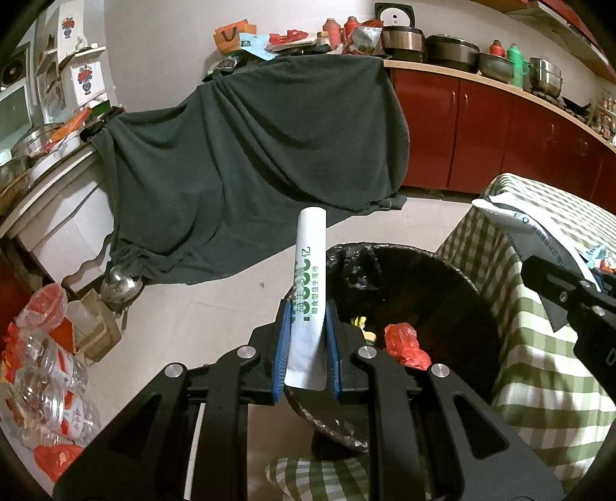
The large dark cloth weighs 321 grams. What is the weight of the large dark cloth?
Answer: 321 grams
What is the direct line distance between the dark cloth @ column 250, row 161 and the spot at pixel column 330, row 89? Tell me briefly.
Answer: approx 22.6 inches
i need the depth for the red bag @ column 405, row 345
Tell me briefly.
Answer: Maybe 9.2 inches.
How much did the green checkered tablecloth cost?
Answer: I can't tell from the photo.
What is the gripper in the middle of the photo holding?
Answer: It is holding a white packet with green printing on it.
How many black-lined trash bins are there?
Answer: There is one black-lined trash bin.
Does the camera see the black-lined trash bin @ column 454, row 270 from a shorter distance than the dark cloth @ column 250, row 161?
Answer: Yes
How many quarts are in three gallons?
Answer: There are 12 quarts in three gallons.
